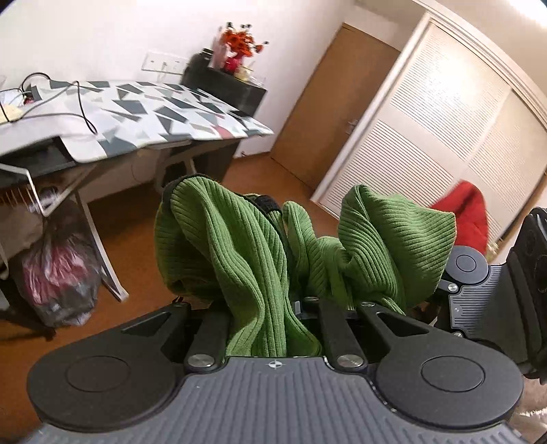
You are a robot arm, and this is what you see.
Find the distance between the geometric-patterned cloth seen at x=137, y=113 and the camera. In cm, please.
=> 65.7 cm
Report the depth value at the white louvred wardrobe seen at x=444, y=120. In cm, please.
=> 166.2 cm
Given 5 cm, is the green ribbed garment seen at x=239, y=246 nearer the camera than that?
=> nope
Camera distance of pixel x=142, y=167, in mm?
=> 1270 mm
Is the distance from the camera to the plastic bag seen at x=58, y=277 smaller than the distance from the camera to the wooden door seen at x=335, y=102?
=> yep
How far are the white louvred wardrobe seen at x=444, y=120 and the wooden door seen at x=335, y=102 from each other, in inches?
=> 47.4 in
